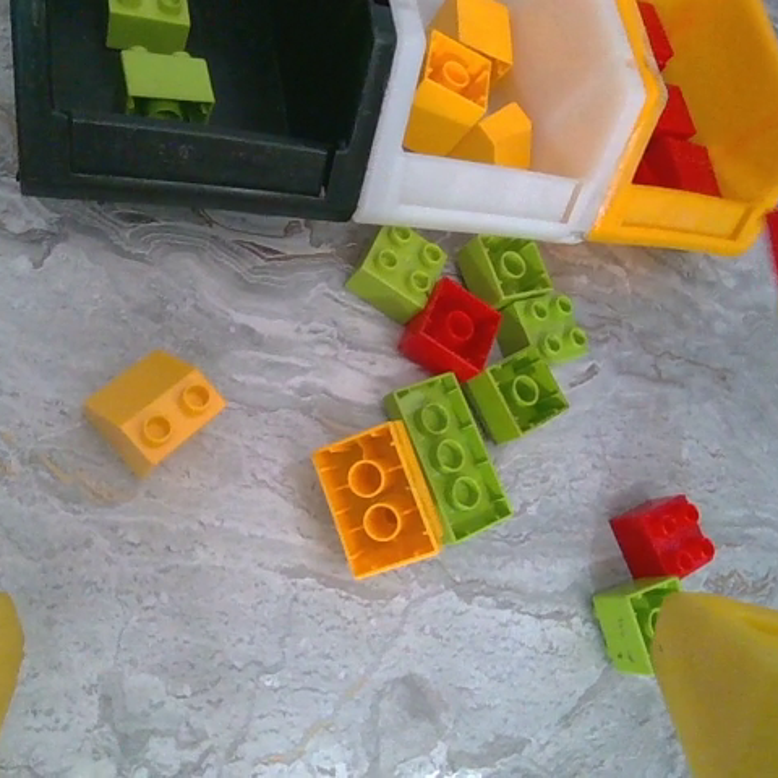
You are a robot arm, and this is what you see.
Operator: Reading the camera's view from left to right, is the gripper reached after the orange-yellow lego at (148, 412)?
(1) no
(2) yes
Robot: (2) yes
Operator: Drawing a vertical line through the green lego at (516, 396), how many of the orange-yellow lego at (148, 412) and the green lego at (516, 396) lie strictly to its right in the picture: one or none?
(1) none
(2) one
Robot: (1) none
